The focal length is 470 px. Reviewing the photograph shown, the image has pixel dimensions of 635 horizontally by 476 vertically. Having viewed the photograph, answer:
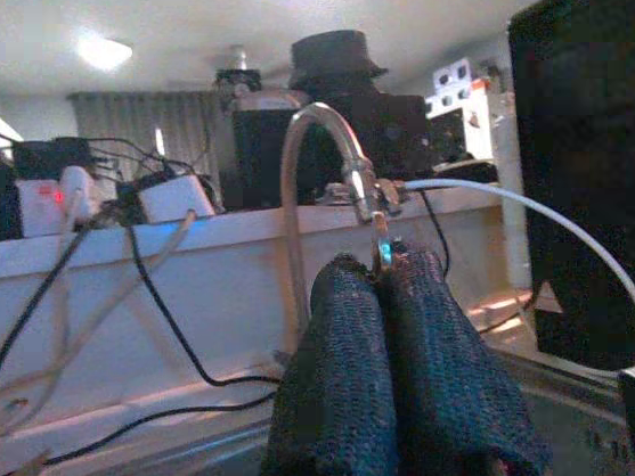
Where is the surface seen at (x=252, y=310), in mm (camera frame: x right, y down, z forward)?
(-78, 87, 546)

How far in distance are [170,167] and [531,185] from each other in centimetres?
41.4

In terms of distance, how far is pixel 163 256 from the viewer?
492 millimetres

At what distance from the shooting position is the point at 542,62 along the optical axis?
19.76 inches

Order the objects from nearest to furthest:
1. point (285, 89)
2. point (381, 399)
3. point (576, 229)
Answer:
1. point (381, 399)
2. point (576, 229)
3. point (285, 89)

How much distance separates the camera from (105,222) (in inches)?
18.91

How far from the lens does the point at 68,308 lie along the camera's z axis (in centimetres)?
46.9

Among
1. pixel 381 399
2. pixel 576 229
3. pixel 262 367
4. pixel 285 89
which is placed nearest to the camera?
pixel 381 399

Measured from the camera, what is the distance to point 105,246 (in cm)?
46.9

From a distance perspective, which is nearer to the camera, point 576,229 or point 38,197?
point 576,229

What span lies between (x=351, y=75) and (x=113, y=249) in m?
0.44

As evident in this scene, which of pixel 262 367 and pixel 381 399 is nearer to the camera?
pixel 381 399

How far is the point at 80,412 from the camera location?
485mm

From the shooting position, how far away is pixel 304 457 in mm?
54

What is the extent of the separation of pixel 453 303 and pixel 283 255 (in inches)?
19.39

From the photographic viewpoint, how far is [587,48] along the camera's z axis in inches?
17.93

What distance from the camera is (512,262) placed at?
1.960 feet

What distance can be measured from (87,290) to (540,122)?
1.740ft

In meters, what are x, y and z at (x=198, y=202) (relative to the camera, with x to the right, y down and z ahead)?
(-0.126, -0.037, 0.490)

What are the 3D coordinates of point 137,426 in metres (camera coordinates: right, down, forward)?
(-0.195, 0.205, 0.495)

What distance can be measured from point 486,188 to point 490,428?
1.159ft

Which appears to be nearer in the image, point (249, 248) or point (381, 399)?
point (381, 399)
